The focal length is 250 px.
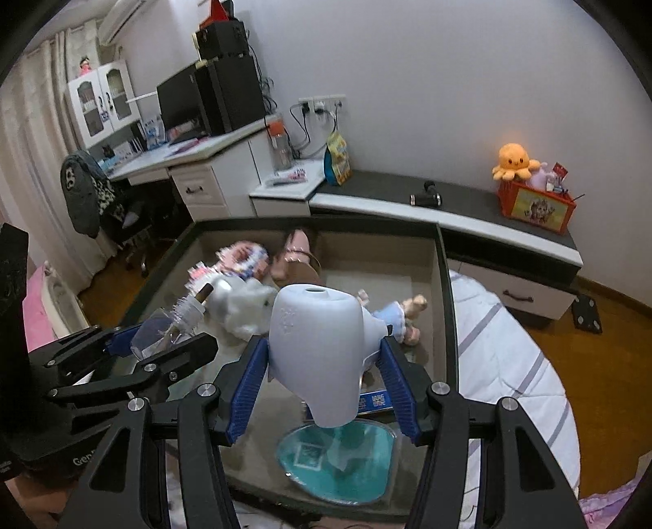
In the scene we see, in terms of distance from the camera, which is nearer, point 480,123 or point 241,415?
point 241,415

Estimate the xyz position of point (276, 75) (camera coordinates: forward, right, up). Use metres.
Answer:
(0.935, -0.225, 1.019)

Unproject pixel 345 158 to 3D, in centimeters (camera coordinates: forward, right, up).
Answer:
(106.4, 11.3, 55.8)

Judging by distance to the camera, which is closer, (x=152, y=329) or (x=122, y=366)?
(x=152, y=329)

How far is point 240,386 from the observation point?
7.9cm

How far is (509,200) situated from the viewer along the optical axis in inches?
29.08

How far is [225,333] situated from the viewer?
226 mm

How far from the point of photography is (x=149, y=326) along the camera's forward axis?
0.14m

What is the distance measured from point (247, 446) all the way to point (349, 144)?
1236 mm

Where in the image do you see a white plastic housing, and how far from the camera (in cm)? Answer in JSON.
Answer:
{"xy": [322, 350], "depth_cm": 8.9}

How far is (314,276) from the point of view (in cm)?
22.8

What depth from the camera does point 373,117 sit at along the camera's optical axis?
3.105 feet

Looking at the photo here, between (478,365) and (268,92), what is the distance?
1.40 meters

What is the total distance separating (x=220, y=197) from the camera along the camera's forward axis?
3.115 ft

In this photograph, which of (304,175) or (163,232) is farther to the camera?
(163,232)

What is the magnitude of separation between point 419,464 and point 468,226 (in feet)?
2.76

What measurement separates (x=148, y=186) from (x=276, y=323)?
1.87 m

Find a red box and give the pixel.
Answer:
(535, 210)

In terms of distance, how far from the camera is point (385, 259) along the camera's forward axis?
250mm
